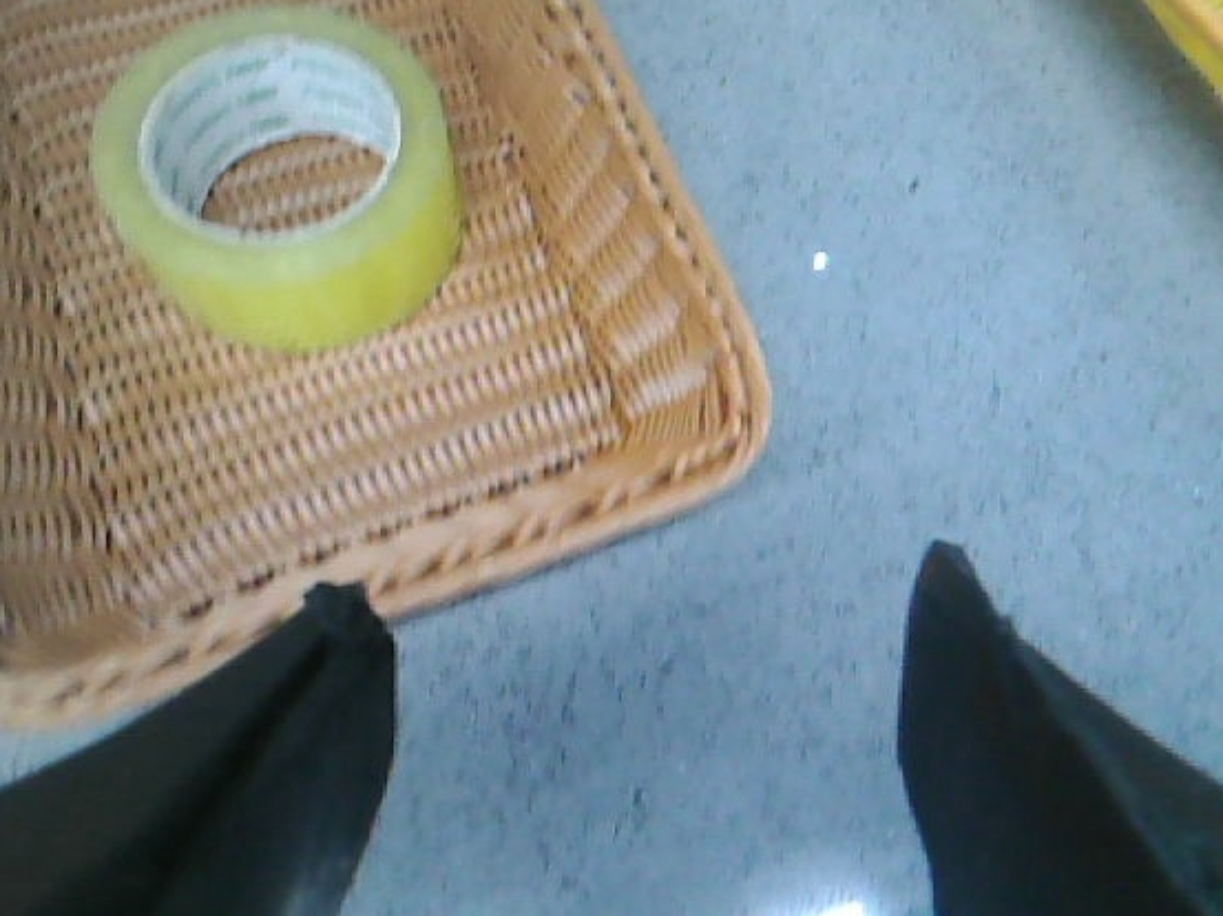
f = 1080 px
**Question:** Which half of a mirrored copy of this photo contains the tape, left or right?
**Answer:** right

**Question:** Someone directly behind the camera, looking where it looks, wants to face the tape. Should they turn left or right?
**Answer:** left

